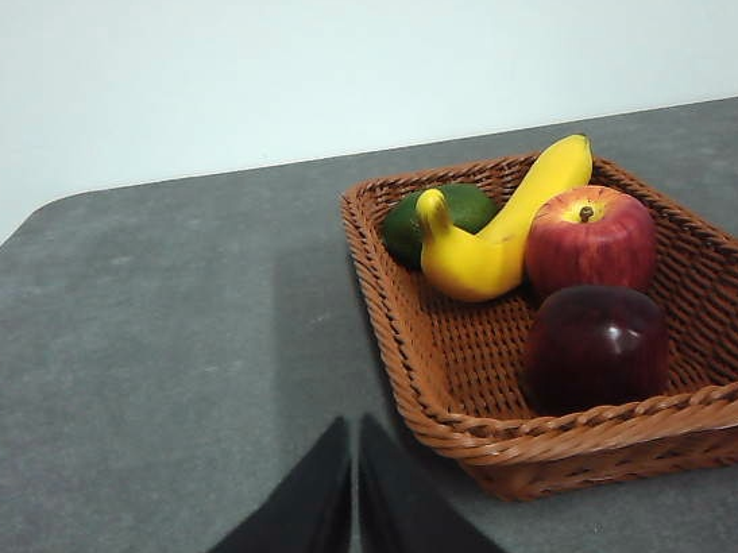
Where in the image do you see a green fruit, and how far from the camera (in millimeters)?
(467, 205), 414 millimeters

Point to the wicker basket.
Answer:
(453,434)

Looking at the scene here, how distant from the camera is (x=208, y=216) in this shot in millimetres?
595

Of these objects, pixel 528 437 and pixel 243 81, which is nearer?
pixel 528 437

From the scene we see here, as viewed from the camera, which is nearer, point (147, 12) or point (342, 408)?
point (342, 408)

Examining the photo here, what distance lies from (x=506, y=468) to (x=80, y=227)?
1.686ft

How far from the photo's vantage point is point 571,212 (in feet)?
1.138

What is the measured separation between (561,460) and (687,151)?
486mm

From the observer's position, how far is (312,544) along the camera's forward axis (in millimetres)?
78

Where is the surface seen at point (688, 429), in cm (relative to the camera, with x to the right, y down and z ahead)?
(11.1, 5.3, 21.6)

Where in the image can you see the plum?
[595, 347]

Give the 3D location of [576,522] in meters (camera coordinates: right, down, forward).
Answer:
(0.086, 0.102, 0.254)

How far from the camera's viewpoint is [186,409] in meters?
0.342

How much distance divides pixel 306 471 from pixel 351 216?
0.321m

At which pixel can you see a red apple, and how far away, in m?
(588, 236), 0.327 m

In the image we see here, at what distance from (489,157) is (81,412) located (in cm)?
48.0

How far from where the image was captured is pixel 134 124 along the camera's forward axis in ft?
2.197

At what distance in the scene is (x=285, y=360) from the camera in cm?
37.3

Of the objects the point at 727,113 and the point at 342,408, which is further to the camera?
the point at 727,113

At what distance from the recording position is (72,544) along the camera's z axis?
0.875ft

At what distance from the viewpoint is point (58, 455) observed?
318mm

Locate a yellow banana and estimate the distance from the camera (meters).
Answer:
(507,225), 0.384 meters
